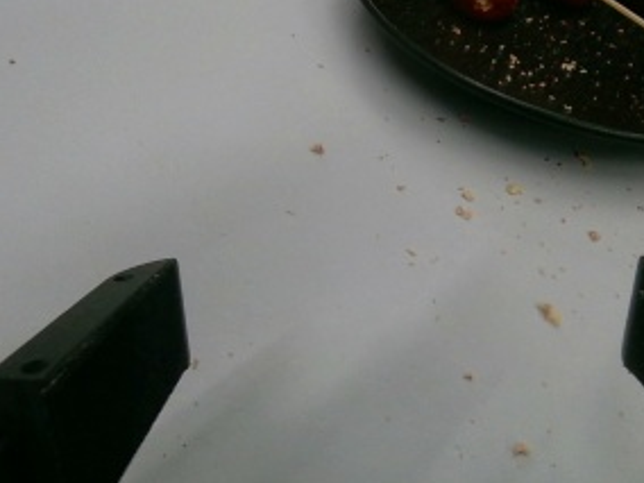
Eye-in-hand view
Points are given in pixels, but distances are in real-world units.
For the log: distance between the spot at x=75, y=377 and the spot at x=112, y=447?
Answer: 14 mm.
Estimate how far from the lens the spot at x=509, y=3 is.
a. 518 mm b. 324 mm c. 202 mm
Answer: c
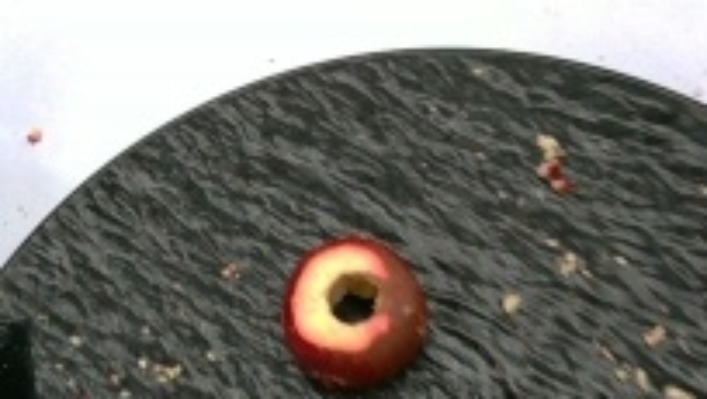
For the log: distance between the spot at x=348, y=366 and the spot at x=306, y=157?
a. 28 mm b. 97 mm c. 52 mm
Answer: c
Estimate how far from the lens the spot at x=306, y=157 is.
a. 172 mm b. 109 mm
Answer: a
